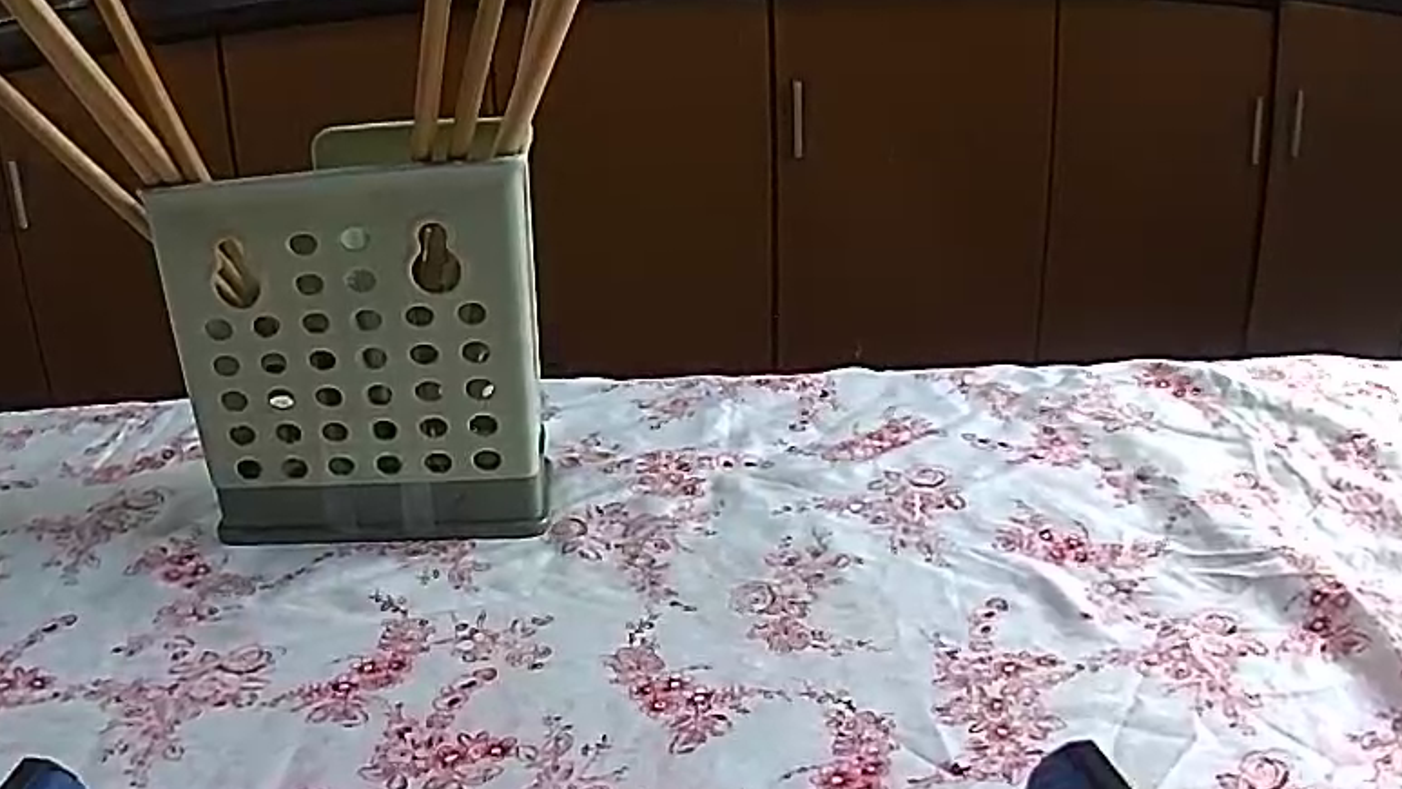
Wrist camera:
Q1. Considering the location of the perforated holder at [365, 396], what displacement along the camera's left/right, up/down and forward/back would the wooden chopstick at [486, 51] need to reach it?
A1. Left 0.047 m, then down 0.102 m, then forward 0.071 m.

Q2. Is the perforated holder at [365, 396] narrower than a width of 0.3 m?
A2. Yes.

